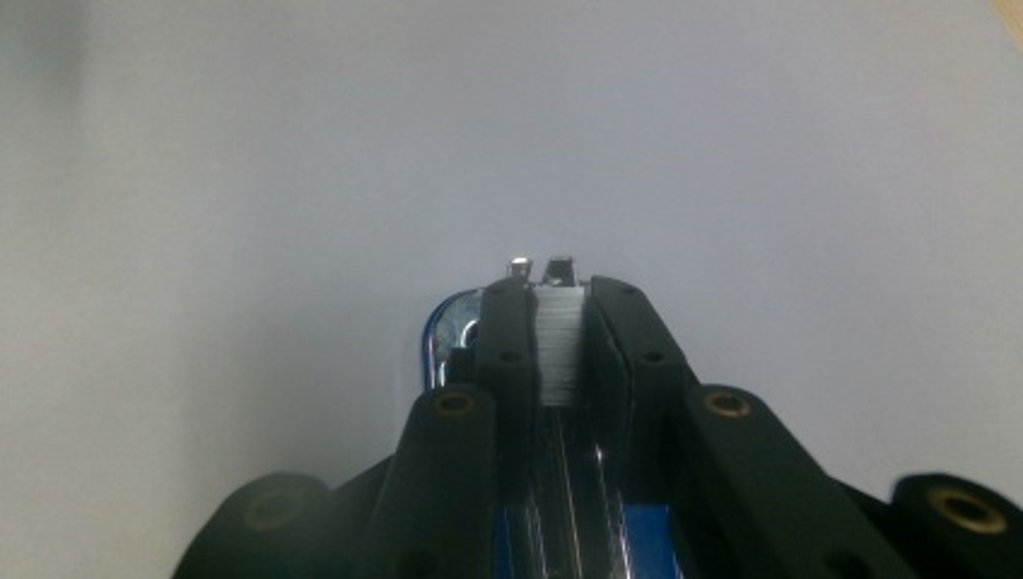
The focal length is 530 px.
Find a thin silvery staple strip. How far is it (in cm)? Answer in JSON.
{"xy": [556, 346], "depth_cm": 9.5}
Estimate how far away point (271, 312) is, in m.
0.148
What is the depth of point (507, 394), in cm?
7.6
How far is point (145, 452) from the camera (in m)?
0.132
